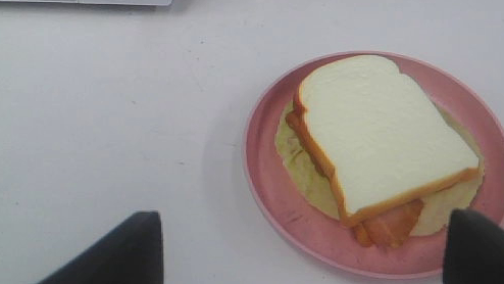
Give the along-axis distance from the fingertip plane to the sandwich located at [378, 134]. (in centimeters) Roughly is fine. Use a full sentence.
Answer: The approach depth from the fingertips to the sandwich located at [378, 134] is about 24 cm.
Tell me the along-axis distance from the gripper's tips to the round pink plate located at [285, 201]. (in centimeters) Roughly is fine. Use a full sentence.
Answer: Along the tool axis, the round pink plate located at [285, 201] sits beyond the tool tip by 24 cm.
need to line the fingers up with the round pink plate located at [285, 201], which way, left or right? Use a full sentence.
Answer: With the gripper as reference, the round pink plate located at [285, 201] sits to the left.
The sandwich located at [378, 134] is on the left or the right of the end effector? Use a full sentence.
Answer: The sandwich located at [378, 134] lies to the gripper's right.
